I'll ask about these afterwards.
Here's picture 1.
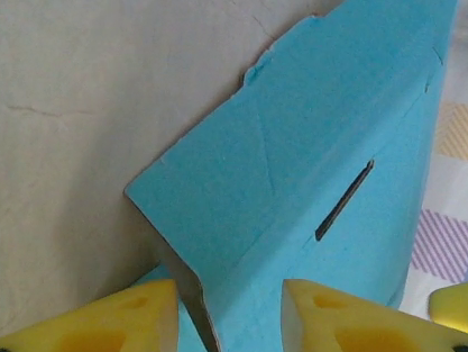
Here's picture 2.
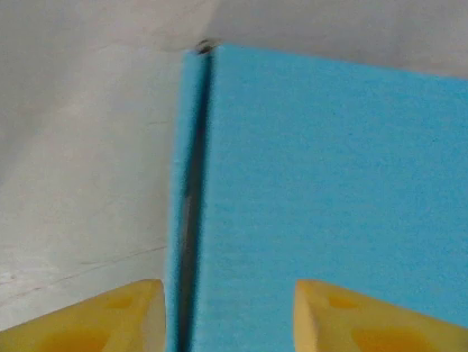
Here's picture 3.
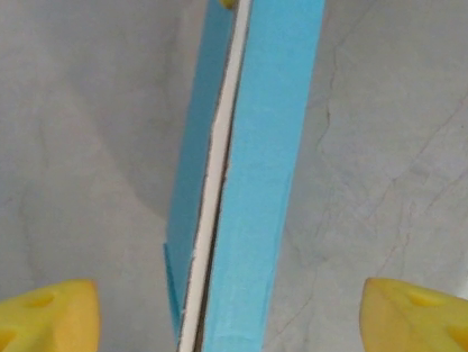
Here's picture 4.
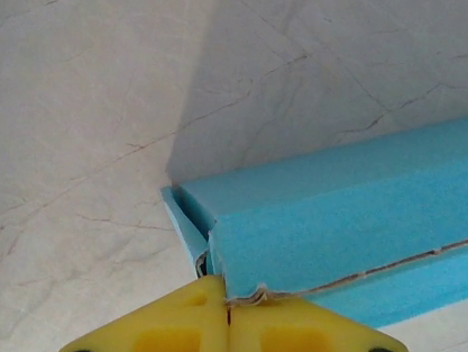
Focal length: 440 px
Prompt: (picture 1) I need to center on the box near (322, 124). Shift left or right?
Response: Right

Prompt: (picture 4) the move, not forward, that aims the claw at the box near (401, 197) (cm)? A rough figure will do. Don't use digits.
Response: Right four centimetres, then up two centimetres

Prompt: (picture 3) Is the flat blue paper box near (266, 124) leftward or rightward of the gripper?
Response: Right

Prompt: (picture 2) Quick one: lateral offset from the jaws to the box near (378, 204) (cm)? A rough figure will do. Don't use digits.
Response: Right five centimetres

